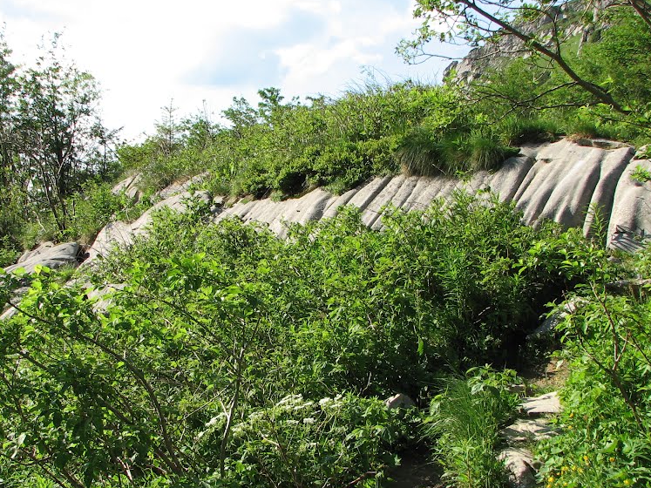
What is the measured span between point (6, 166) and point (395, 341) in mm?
19900

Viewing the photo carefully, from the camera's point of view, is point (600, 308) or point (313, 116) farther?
point (313, 116)

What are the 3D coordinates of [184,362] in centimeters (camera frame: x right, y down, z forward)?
(-109, 92, 424)

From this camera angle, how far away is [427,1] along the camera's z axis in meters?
4.80

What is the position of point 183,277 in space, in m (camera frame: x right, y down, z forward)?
(-0.78, 0.18, 3.00)

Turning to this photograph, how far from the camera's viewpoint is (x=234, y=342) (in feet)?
11.1

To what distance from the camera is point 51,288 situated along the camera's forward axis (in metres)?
2.93

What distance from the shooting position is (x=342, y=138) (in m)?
10.1

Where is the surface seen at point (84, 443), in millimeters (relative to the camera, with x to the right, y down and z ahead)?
(-1158, 960, 2598)

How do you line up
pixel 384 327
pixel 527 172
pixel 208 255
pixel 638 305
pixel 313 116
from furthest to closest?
pixel 313 116 → pixel 527 172 → pixel 208 255 → pixel 384 327 → pixel 638 305

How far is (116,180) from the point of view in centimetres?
2014

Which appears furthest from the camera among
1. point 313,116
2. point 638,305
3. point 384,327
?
point 313,116

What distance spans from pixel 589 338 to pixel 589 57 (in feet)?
32.3

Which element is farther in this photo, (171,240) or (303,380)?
(171,240)

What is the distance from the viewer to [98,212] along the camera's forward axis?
14.9 m

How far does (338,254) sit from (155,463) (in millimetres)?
2815

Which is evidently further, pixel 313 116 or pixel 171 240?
pixel 313 116

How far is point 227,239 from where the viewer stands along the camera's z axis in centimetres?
758

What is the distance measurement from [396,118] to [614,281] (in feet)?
17.9

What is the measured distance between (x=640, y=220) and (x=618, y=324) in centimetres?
351

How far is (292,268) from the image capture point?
5.63 meters

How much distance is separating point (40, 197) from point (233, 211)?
39.4ft

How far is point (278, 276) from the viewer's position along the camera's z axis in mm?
5577
